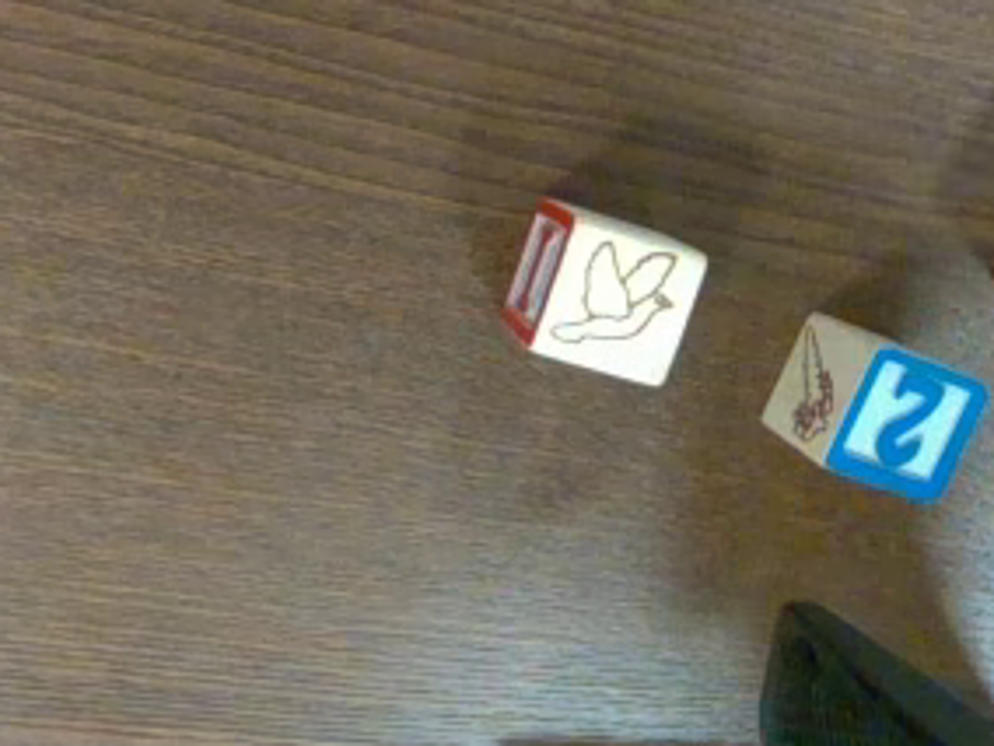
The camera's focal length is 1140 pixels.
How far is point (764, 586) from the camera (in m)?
0.287
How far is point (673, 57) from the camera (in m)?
0.258
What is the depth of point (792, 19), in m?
0.259
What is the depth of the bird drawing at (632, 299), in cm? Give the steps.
Real span ≈ 1.9 cm
Opposite edges: (585, 292), (671, 306)
Span in pixels = sqrt((671 - 585)^2 + (306 - 292)^2) = 87 px
Depth = focal length * real span / span in pixels = 1140 * 1.9 / 87 = 24.9 cm
